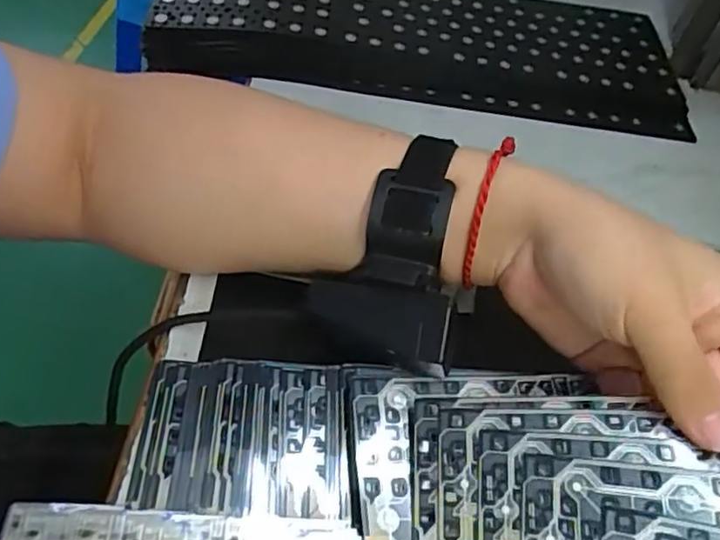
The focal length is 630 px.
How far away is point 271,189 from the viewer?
30.3 centimetres

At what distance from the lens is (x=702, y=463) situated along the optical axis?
23.5cm

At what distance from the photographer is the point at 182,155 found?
306 mm

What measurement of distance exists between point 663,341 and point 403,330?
109mm

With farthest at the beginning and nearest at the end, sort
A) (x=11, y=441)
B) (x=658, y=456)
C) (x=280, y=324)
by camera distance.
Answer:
(x=11, y=441) → (x=280, y=324) → (x=658, y=456)

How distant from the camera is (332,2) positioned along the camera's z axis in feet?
1.58

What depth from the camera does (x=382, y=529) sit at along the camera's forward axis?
244 mm

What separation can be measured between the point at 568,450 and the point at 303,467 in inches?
4.16

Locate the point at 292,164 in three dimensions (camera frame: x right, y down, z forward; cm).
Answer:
(-3.3, -5.1, 30.0)

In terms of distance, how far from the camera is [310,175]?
297 millimetres

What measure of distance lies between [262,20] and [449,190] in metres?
0.26

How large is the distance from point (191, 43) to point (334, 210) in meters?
0.23

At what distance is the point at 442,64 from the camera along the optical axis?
0.48 metres

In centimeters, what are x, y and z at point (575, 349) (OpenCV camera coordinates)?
(10.0, 3.6, 29.0)

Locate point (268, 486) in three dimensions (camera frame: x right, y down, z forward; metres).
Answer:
(-0.036, 0.085, 0.257)

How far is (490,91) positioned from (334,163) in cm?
23.3

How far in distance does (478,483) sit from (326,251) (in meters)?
0.12

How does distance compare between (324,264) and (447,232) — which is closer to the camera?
(447,232)

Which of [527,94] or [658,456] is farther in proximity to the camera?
[527,94]

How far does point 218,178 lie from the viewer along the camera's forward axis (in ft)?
1.01

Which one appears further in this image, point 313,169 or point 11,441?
point 11,441

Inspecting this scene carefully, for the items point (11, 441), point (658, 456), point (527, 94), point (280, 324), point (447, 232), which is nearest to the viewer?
point (658, 456)

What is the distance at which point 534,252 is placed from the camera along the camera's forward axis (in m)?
0.27
